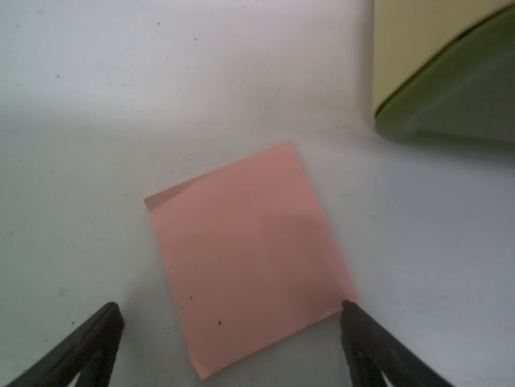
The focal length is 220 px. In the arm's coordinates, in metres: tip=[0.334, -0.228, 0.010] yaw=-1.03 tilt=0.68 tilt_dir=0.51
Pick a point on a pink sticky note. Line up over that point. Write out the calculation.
Pink sticky note: pixel (259, 278)
Where the gripper would land: (236, 312)
Offset right in the image ≈ 0.011 m
Offset up in the image ≈ 0.013 m
Image right, in the arm's axes = (cos(yaw), sin(yaw)) = (cos(-1.03), sin(-1.03)) = (0.515, -0.857)
Image up, in the arm's axes = (-sin(yaw), cos(yaw)) = (0.857, 0.515)
Move = offset right · image right + offset up · image up = 0.011 · (0.515, -0.857) + 0.013 · (0.857, 0.515) = (0.017, -0.003) m
Target = tip + move = (0.334, -0.228) + (0.017, -0.003) = (0.351, -0.231) m
Distance to move = √(0.017² + (-0.003)²) = 0.017 m
Already lined up (within 0.02 m)? 0.017 < 0.02, so yes
